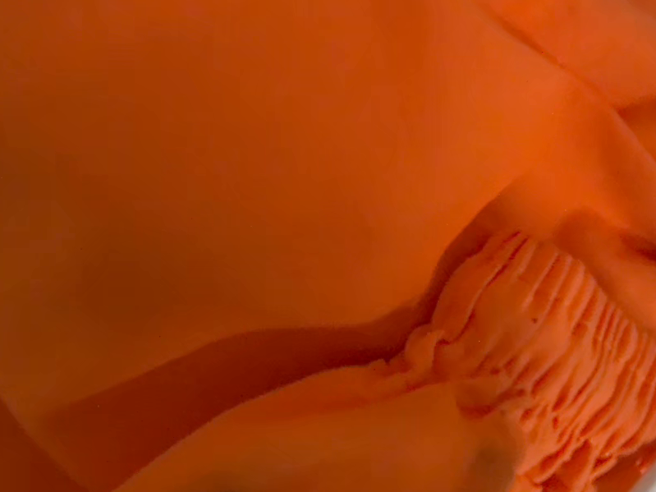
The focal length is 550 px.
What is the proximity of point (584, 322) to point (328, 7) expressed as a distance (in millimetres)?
88

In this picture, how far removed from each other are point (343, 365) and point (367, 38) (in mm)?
69

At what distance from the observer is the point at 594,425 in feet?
0.410

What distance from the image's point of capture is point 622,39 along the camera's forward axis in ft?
0.396

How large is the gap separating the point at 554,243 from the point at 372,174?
52mm

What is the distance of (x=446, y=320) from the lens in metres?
0.127

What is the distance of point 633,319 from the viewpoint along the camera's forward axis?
5.20 inches

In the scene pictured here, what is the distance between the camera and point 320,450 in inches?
4.30

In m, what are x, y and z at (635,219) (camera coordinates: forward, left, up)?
(0.133, -0.082, 0.006)

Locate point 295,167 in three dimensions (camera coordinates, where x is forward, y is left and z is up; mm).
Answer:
(119, 6, 16)

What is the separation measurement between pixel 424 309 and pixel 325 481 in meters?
0.042

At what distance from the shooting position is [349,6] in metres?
0.115

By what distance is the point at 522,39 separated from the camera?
12.1cm

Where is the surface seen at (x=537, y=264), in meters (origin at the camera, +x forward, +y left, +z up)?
(0.124, -0.050, -0.004)

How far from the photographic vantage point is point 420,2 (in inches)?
4.48

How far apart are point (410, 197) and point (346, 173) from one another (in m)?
0.015

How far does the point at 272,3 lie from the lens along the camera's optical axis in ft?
0.374
